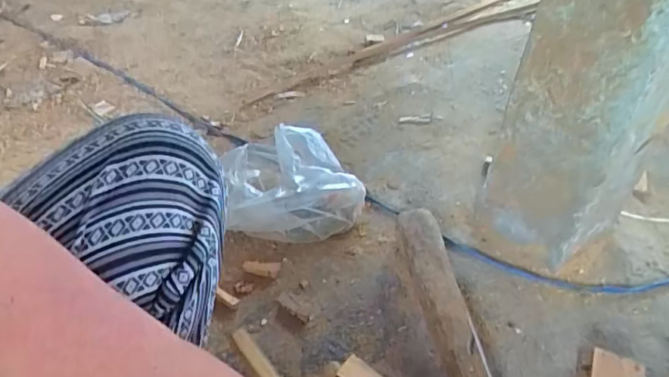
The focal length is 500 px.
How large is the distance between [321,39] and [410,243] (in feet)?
2.488

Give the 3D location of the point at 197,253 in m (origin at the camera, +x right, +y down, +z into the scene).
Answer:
(-0.089, 0.042, 0.328)

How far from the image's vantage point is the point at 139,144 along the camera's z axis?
1.086 feet

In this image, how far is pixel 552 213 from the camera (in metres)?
0.652

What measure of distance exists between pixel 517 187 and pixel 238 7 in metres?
1.029

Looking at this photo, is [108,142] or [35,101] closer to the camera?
[108,142]

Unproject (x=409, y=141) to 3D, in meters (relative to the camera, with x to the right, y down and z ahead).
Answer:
(0.135, -0.085, 0.904)

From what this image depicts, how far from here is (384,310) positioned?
2.119 ft

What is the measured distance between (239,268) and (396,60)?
2.175 ft

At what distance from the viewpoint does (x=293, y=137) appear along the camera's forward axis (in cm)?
76.8

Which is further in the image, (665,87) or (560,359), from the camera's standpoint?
(560,359)

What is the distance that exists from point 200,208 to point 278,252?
0.371 meters

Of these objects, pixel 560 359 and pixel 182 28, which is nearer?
pixel 560 359

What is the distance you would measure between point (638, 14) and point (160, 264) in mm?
483

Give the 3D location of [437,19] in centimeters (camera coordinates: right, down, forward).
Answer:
(27.2, -44.6, 133.0)

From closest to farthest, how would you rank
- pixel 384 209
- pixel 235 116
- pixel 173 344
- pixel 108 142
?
pixel 173 344
pixel 108 142
pixel 384 209
pixel 235 116

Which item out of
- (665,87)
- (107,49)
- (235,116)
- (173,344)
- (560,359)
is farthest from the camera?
(107,49)

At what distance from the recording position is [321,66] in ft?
3.678

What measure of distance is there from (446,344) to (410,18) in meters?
0.992

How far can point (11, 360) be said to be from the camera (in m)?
0.183

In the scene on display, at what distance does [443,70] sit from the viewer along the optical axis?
1101mm

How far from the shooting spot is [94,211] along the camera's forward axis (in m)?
0.307

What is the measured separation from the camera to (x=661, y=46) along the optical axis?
0.480m
